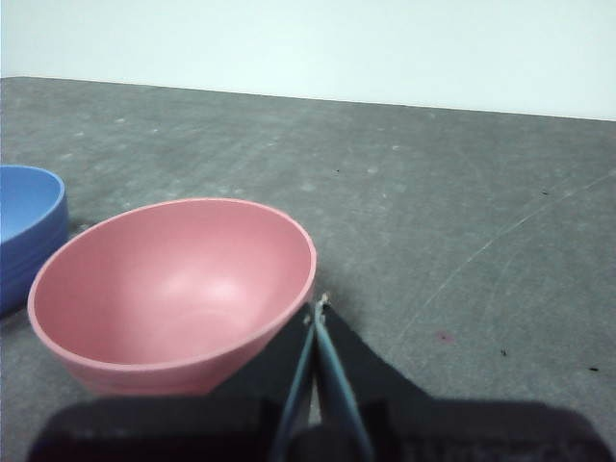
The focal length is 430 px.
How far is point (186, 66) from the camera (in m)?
0.845
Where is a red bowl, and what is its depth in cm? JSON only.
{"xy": [161, 298], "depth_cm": 30.4}
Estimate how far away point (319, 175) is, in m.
0.517
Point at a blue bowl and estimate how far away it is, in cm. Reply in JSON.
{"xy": [33, 194], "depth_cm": 35.6}
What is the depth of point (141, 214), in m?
0.295
